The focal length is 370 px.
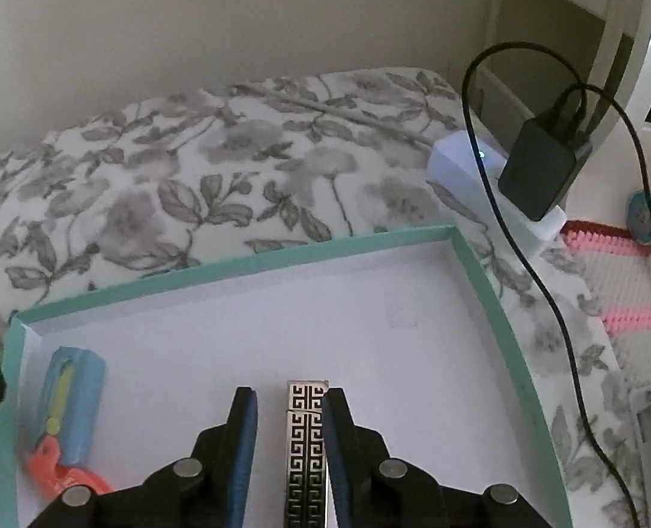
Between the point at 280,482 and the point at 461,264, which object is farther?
the point at 461,264

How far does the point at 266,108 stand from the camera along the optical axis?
0.342 m

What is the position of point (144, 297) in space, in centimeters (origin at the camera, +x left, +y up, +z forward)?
(10.7, -1.8, 19.9)

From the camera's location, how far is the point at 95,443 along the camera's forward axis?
0.515 feet

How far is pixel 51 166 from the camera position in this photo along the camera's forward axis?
0.304m

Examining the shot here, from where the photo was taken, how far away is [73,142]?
0.327m

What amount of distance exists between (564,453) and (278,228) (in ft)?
0.779

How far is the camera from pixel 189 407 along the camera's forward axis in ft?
0.573

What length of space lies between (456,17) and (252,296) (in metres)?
0.452

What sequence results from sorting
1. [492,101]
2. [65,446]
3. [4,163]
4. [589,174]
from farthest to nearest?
[492,101] > [4,163] > [589,174] > [65,446]

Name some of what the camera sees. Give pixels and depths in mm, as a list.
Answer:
- black adapter (543, 167): 198 mm
- flat oblong metallic lighter (306, 464): 147 mm
- shallow rectangular tray (501, 326): 183 mm
- white power strip (470, 174): 253 mm

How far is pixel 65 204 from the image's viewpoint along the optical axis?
26.7 cm

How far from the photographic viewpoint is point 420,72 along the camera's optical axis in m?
0.401

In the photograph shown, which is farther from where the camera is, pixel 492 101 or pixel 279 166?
pixel 492 101

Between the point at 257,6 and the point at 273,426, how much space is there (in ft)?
1.394

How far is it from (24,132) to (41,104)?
0.052 meters

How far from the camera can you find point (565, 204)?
0.267 meters

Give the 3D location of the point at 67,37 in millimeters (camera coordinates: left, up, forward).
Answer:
(293, 286, 298)
